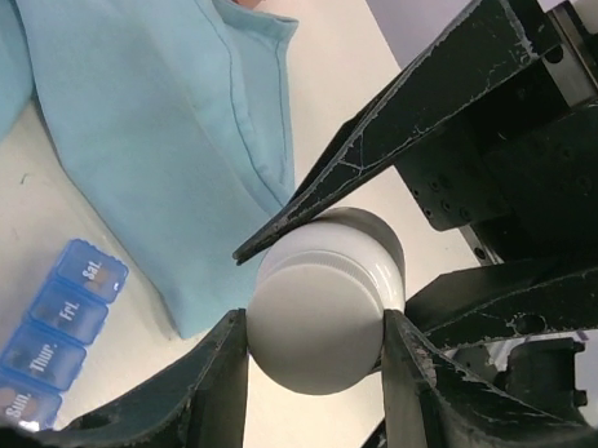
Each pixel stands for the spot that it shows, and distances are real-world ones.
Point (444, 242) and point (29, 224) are 46.0 cm apart.
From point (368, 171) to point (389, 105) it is 2.1 cm.
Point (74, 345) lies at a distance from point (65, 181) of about 11.2 cm.
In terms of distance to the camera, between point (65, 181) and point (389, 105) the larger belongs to point (65, 181).
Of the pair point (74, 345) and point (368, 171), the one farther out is point (74, 345).
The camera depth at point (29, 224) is 31.3 cm.
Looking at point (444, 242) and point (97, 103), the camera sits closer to point (97, 103).
